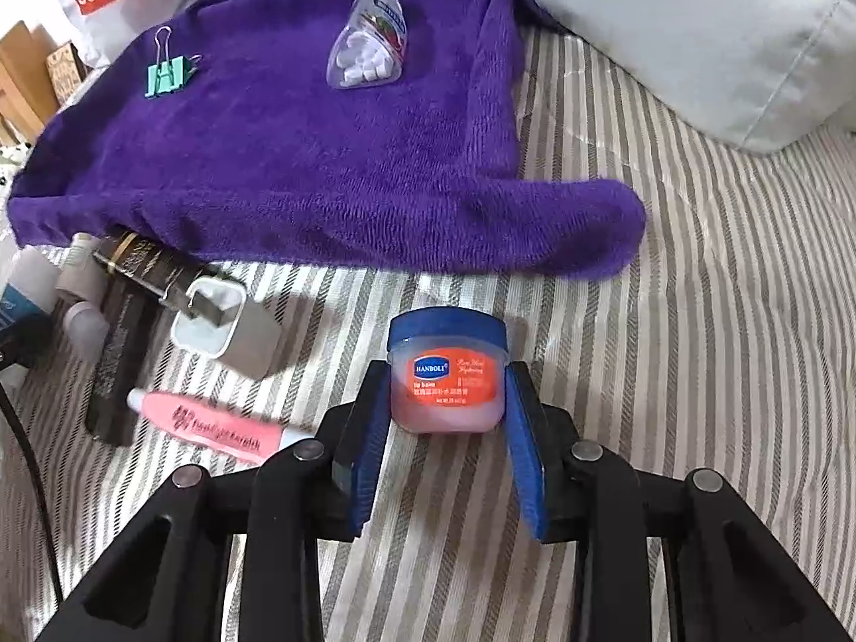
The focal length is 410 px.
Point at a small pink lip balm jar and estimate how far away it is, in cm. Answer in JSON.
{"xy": [448, 355], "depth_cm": 11.0}
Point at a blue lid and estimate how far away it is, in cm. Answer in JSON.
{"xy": [433, 320], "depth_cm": 11.5}
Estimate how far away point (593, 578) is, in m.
0.046
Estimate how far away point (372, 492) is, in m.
0.080
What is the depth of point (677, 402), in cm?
11.7
